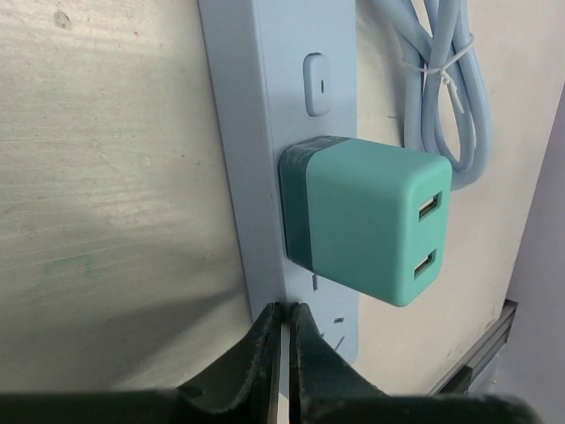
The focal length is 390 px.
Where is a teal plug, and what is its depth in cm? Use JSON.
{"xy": [369, 232], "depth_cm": 10.3}
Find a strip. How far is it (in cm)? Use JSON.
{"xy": [263, 101], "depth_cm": 10.9}
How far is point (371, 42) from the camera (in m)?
0.176
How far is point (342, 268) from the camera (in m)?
0.115
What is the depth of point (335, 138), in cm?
12.2
